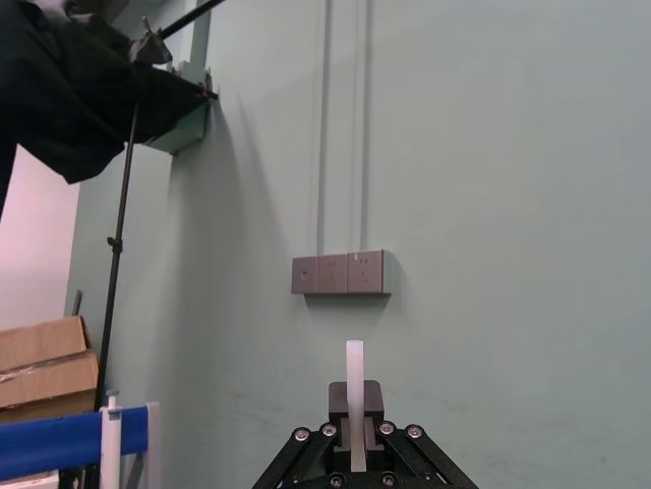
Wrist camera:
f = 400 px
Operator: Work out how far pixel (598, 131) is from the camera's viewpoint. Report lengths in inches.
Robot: about 23.4 in
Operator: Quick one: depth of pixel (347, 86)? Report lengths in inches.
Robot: about 38.0 in
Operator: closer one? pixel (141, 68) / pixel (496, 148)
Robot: pixel (496, 148)
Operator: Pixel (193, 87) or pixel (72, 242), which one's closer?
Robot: pixel (193, 87)
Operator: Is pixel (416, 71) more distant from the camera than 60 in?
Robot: no
